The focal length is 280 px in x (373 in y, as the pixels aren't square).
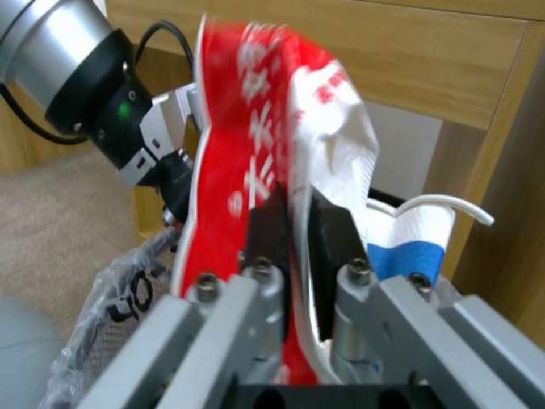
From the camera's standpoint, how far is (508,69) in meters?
0.263

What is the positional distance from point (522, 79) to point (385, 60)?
0.126 metres

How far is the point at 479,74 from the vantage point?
274 millimetres

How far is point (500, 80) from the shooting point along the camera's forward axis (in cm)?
26.8

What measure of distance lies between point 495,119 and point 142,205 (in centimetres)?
60.4

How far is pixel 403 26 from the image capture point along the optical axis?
29.3cm

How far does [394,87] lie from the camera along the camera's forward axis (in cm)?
31.3

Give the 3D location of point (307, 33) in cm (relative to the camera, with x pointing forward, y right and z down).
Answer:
(34.2, 4.3, -16.0)

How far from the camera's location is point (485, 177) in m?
0.301

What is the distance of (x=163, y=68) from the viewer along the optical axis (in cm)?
56.5

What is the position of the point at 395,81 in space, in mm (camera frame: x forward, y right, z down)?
(311, 139, -105)

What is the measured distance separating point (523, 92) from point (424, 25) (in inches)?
4.11

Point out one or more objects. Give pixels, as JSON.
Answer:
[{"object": "blue-white paper cup", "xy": [414, 250]}]

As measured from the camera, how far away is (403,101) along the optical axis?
31.4cm
